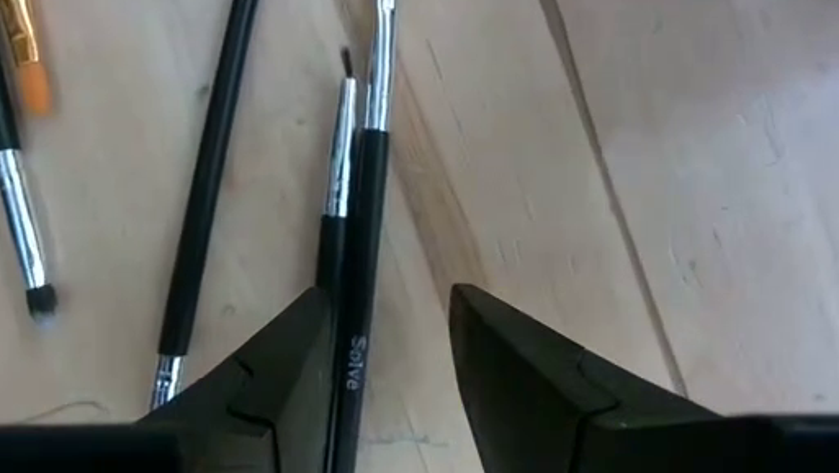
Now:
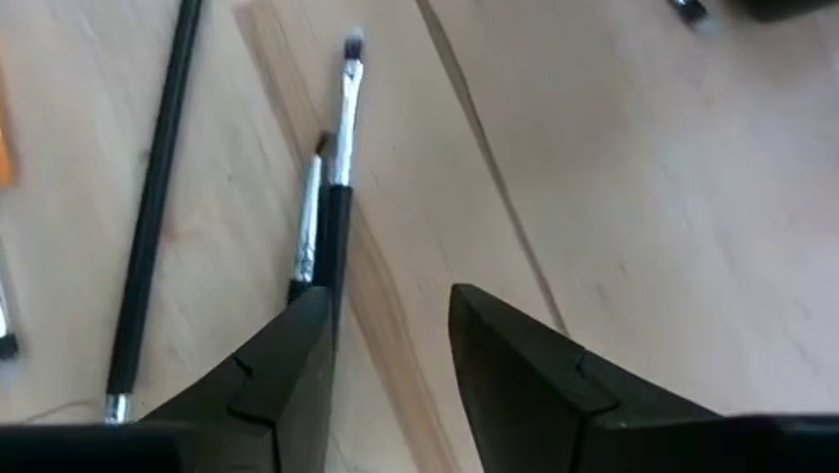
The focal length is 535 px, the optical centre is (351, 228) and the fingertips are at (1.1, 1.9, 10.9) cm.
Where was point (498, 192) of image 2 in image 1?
[591, 150]
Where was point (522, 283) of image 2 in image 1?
[611, 254]
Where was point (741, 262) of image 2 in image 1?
out of view
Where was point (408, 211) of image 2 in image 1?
[492, 167]
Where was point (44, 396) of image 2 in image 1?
[88, 357]
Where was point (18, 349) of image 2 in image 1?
[59, 302]
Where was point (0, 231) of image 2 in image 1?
[38, 169]
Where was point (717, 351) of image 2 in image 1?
[809, 333]
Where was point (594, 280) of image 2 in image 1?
[688, 254]
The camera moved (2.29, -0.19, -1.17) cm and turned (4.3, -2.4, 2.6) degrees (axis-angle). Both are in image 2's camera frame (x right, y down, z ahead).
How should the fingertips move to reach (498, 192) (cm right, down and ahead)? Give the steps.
In image 1: (591, 150)
Lens distortion: small
Corrected for the turn = (591, 150) rotated by (-4.3, 2.4, -2.6) degrees = (613, 178)
Disparity in x = 613 - 498 = 115 px
Pixels from centre = 613 - 351 = 262 px
Depth = (focal length * move right - pixels from centre * move ahead) / disparity = (535 * 2.29 - 262 * (-1.17)) / 115 = (1225.15 - (-306.54)) / 115 = 1531.69 / 115 = 13.3 cm
Right of the camera = (x - centre x) * depth / focal length = (498 - 351) * 13.3 / 535 = 3.7 cm
Down from the camera = (y - centre y) * depth / focal length = (192 - 228) * 13.3 / 535 = -0.9 cm
Offset = (right, down, depth) - fingertips = (3.7, -0.9, 13.3) - (1.1, 1.9, 10.9) = (2.6, -2.8, 2.4) cm
Is that point where the fingertips would close? no
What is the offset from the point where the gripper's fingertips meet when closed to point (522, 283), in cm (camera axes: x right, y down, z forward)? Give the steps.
In image 1: (611, 254)
Lens distortion: small
Corrected for the turn = (611, 254) rotated by (-4.3, 2.4, -2.6) degrees = (643, 283)
Disparity in x = 643 - 522 = 121 px
Pixels from centre = 643 - 351 = 292 px
Depth = (focal length * move right - pixels from centre * move ahead) / disparity = (535 * 2.29 - 292 * (-1.17)) / 121 = (1225.15 - (-341.64)) / 121 = 1566.79 / 121 = 12.9 cm
Right of the camera = (x - centre x) * depth / focal length = (522 - 351) * 12.9 / 535 = 4.1 cm
Down from the camera = (y - centre y) * depth / focal length = (283 - 228) * 12.9 / 535 = 1.3 cm
Offset = (right, down, depth) - fingertips = (4.1, 1.3, 12.9) - (1.1, 1.9, 10.9) = (3.0, -0.6, 2.0) cm
Is that point where the fingertips would close? no
